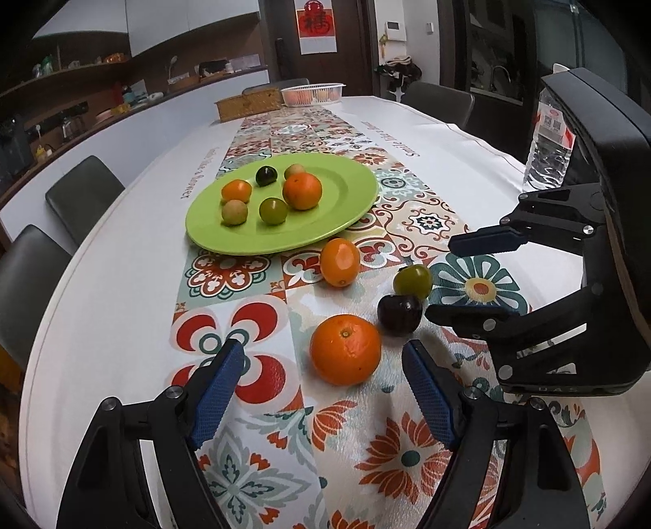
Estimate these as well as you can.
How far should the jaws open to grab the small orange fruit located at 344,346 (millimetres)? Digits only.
38
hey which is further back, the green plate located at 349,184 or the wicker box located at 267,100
wicker box
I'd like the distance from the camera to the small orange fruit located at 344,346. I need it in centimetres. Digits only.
12.1
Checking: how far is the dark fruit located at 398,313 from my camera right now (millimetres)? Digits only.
144
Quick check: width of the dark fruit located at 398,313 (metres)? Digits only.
0.028
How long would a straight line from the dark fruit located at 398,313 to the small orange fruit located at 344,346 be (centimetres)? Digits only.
4.4
